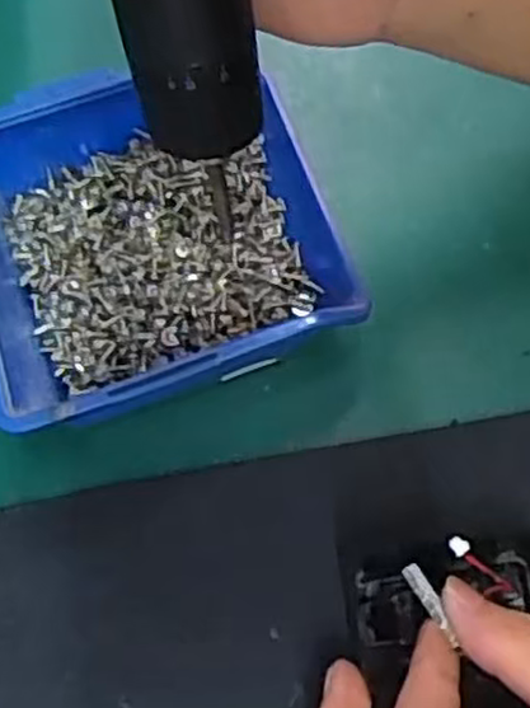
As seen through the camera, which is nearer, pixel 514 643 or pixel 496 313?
pixel 514 643

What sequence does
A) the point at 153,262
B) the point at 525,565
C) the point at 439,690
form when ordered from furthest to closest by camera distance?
the point at 153,262, the point at 525,565, the point at 439,690

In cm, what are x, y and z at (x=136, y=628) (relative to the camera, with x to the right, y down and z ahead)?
(-4.2, 9.2, 31.3)

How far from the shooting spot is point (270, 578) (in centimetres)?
31.6

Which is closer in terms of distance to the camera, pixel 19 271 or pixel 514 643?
pixel 514 643

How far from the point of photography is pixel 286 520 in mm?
322

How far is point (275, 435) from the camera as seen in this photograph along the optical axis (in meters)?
0.334

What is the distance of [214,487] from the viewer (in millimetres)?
327

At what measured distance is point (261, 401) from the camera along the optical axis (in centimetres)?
34.0

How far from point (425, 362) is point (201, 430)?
0.088 m

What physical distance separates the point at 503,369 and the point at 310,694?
0.135m

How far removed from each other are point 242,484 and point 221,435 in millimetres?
20

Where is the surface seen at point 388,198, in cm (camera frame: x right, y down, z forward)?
(5.0, -6.2, 35.9)

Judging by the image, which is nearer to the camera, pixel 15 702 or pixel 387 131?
pixel 15 702

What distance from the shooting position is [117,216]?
0.336 meters

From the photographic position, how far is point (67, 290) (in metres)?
0.332

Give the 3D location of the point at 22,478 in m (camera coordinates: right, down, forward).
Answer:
(-0.086, 0.044, 0.333)

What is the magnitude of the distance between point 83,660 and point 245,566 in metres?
0.061

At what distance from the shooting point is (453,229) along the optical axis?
0.354 meters

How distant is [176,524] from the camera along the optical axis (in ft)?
1.059

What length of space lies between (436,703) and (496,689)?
23 mm

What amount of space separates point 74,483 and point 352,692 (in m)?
0.123

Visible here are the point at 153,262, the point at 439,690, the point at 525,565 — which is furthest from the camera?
the point at 153,262
